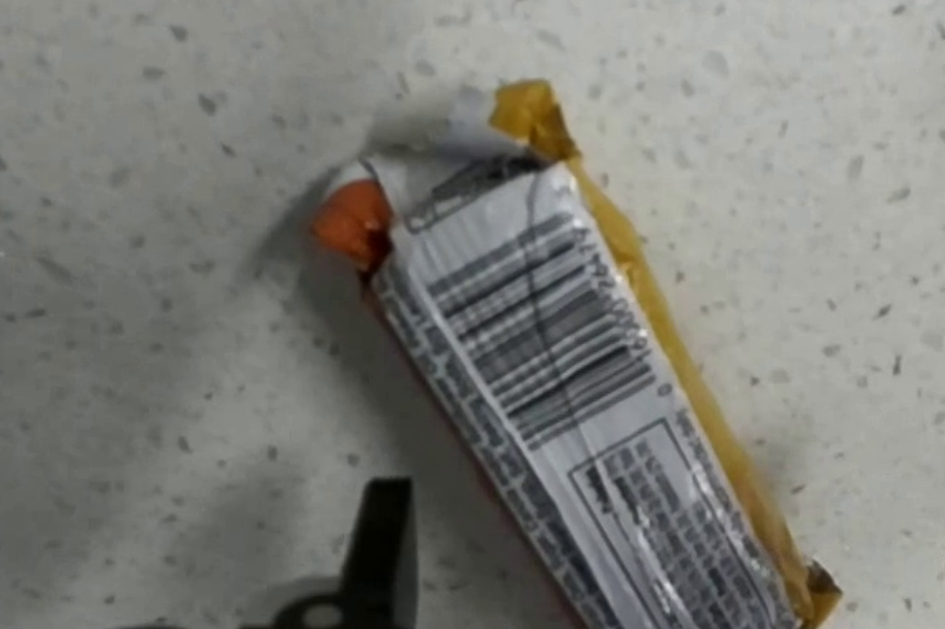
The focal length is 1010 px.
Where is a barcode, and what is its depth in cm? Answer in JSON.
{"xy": [550, 339], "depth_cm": 15.9}
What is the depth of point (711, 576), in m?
0.18
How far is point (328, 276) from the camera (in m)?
0.18
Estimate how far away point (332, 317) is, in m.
0.18
